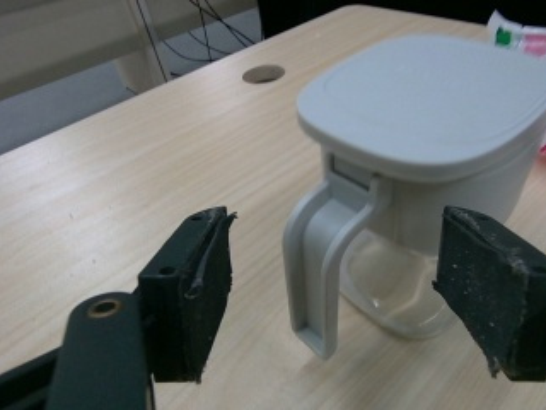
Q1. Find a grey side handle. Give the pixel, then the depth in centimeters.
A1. [323, 255], 12.1 cm

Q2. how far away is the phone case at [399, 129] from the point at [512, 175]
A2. I can't find the phone case in this picture.

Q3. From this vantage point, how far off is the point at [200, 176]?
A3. about 29.7 cm

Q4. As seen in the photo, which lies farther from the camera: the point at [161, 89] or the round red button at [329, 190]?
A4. I can't spot any round red button.

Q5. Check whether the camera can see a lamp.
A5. no

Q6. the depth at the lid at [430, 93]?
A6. about 12.4 cm

